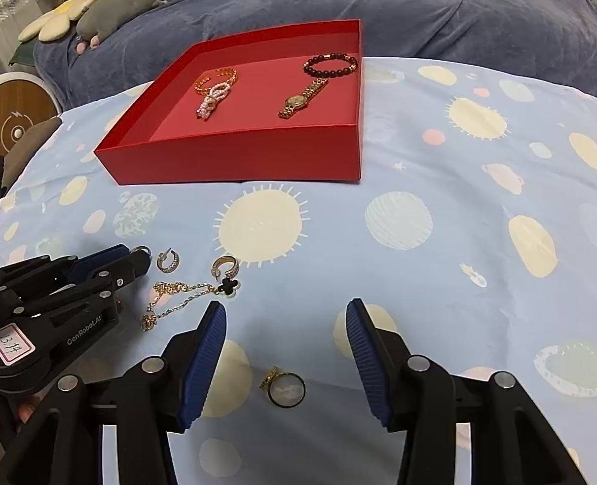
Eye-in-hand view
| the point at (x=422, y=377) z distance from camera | 7.3 cm |
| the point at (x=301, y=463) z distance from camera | 12.5 cm |
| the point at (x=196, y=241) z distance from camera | 21.4 cm |
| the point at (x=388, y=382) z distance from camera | 7.6 cm |
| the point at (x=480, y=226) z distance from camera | 18.0 cm |
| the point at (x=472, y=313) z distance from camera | 15.2 cm |
